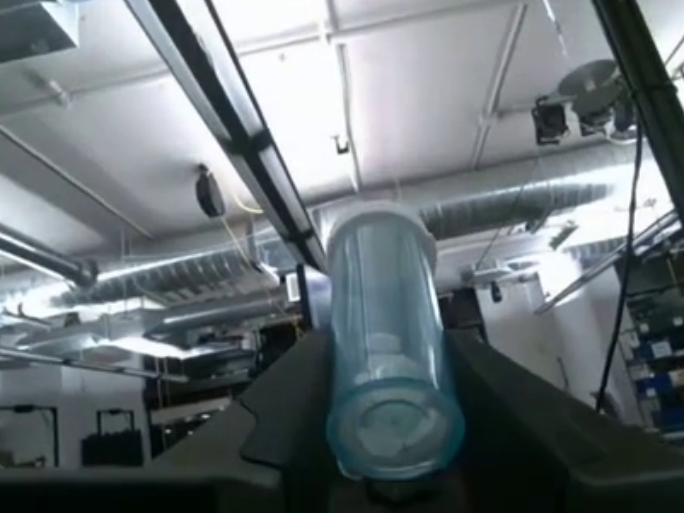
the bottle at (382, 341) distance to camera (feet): 0.3
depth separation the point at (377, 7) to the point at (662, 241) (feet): 8.4
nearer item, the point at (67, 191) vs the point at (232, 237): point at (67, 191)
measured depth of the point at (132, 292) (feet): 16.6
